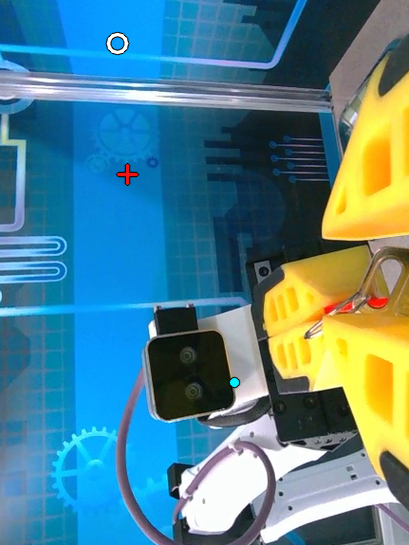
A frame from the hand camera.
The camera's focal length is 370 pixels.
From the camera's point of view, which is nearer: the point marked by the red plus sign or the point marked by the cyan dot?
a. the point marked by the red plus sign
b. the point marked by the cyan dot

b

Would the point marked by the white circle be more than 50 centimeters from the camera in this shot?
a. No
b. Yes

b

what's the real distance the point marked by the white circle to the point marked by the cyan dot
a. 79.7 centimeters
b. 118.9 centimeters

a

